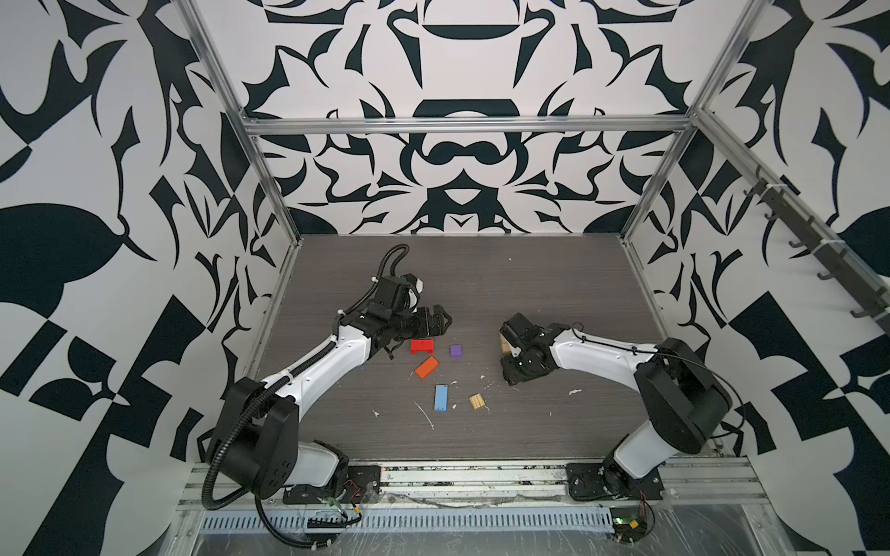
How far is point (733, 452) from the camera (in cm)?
83.2
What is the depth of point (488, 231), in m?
1.275
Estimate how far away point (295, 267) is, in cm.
119.8
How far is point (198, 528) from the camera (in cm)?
70.6
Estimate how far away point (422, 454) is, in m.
0.799
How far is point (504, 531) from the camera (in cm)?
70.4
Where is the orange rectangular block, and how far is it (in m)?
(430, 364), 0.924 m
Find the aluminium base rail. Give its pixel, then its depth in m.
(721, 485), 0.760 m
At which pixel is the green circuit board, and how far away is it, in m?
(628, 526), 0.713 m
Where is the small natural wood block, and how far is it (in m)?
(478, 401), 0.859 m
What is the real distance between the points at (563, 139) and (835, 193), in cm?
57.8
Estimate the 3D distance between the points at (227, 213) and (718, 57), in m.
1.273
